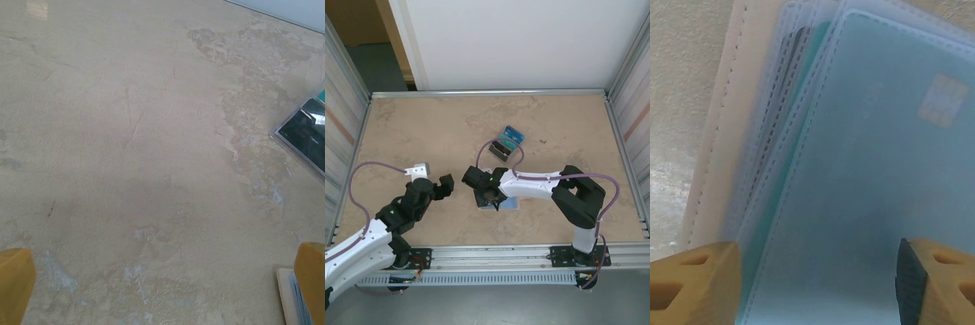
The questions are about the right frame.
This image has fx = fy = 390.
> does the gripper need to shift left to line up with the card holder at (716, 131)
yes
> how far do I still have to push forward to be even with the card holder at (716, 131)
2.2 cm
